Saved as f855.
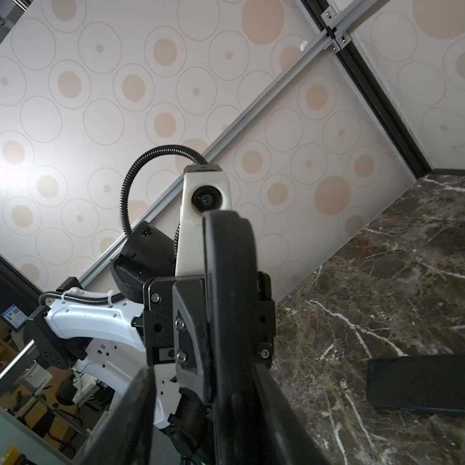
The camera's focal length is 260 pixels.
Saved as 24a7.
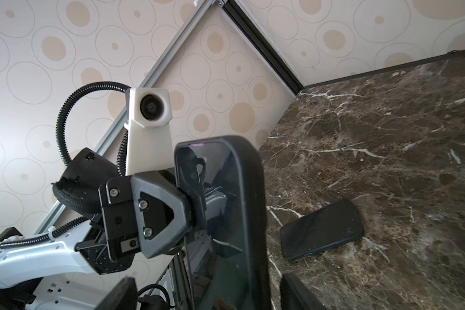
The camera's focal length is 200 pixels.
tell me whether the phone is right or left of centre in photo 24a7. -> right
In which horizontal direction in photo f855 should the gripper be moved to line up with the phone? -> right
